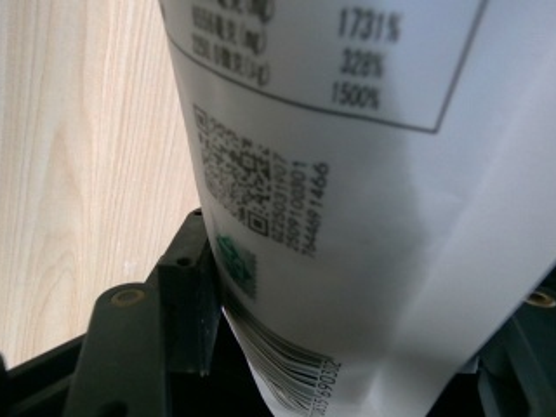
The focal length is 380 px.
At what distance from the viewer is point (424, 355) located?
0.230 ft

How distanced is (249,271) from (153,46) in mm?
217

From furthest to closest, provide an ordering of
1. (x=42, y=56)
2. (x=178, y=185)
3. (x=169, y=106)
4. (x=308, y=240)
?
(x=178, y=185), (x=169, y=106), (x=42, y=56), (x=308, y=240)

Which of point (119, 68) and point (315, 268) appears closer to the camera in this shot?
point (315, 268)

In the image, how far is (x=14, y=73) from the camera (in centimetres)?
15.3

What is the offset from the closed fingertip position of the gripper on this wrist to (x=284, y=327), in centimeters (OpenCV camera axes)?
(-0.6, 1.7, -3.8)

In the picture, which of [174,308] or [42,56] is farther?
[42,56]

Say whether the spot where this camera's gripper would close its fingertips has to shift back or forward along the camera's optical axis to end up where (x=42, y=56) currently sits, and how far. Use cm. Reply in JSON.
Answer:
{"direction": "forward", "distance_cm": 5.0}

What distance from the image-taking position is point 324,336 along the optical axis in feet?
0.238

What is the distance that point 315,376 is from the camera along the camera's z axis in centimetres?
8.1

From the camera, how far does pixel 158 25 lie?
0.776ft

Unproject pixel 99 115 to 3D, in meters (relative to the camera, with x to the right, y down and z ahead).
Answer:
(-0.100, -0.052, 0.210)

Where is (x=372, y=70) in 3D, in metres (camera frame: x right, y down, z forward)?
(0.010, -0.015, 0.041)

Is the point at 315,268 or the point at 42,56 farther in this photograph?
the point at 42,56

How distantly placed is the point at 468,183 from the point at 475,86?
1.3 centimetres

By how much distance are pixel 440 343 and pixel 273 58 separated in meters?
0.056

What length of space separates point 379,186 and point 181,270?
45mm

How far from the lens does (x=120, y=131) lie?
233 mm

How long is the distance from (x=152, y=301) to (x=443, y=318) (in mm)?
51

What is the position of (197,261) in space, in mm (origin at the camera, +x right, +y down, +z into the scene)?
(-17, 11, 78)

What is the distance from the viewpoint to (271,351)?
8.2 cm

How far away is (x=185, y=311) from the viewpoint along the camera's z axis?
0.250 feet

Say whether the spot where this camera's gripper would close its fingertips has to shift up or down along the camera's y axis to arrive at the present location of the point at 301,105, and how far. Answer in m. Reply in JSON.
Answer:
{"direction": "up", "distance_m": 0.019}

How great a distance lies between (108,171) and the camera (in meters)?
0.234

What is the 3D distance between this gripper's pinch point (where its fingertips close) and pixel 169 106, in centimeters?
20.9

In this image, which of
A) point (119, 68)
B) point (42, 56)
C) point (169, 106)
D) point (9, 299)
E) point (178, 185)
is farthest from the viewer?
point (178, 185)
